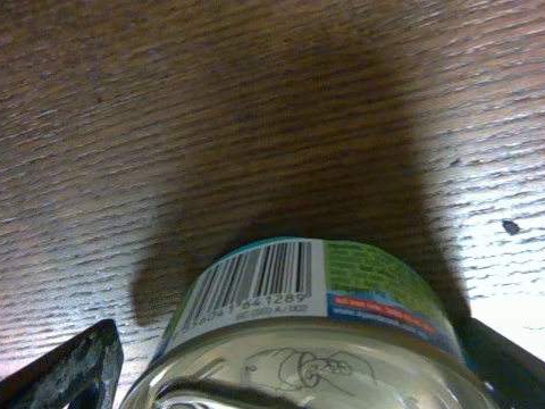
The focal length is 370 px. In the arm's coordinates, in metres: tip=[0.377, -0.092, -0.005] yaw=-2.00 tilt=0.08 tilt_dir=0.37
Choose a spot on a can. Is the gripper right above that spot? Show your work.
Can: pixel (310, 327)
Going straight down, the gripper lands at: (291, 326)
Gap right in the image ≈ 0.005 m
Gap up in the image ≈ 0.027 m
Image right, in the arm's axes = (cos(yaw), sin(yaw)) = (cos(-2.00), sin(-2.00)) = (-0.416, -0.909)
Image up, in the arm's axes = (-sin(yaw), cos(yaw)) = (0.909, -0.416)
Move = gap right * image right + gap up * image up = 0.005 * (-0.416, -0.909) + 0.027 * (0.909, -0.416) = (0.022, -0.016) m
New position = tip + move = (0.377, -0.092) + (0.022, -0.016) = (0.399, -0.108) m
Distance to move = sqrt(0.022^2 + (-0.016)^2) = 0.027 m
Lined up (within 0.02 m)? 0.027 >= 0.02, so no
